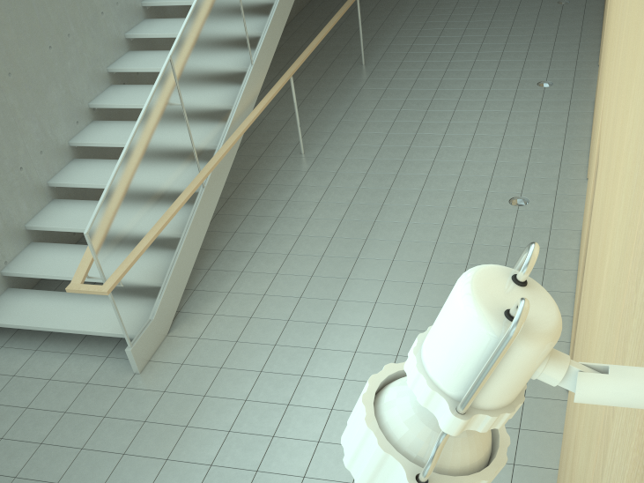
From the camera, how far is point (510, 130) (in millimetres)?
8658

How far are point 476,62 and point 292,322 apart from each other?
19.1 ft

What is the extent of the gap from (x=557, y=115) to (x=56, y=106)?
5198mm

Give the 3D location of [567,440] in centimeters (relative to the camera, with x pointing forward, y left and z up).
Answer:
(276, -95, -74)

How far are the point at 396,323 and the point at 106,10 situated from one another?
451 centimetres

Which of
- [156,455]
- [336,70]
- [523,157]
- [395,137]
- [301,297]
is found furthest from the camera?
[336,70]

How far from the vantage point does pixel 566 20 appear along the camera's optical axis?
11.6 meters

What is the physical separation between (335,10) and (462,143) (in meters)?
5.53

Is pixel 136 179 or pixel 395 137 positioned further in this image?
pixel 395 137

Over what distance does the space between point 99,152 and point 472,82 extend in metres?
4.62

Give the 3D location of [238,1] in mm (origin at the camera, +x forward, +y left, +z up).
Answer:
(7460, 715, 2023)

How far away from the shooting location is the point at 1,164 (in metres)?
6.76

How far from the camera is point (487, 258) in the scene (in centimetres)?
651

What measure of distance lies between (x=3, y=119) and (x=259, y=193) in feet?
7.86

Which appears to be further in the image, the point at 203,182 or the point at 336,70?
the point at 336,70

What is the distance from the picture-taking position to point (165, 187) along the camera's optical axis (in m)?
6.19

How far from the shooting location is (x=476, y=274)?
1.51ft

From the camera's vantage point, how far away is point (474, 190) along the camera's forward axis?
24.9 feet

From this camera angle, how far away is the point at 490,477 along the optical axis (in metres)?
0.49

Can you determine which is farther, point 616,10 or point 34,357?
point 34,357

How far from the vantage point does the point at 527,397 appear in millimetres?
4947

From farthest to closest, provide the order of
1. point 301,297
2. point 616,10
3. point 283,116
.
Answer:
point 283,116 > point 301,297 > point 616,10

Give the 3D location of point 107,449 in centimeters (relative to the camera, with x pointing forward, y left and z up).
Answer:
(504, 148, -140)
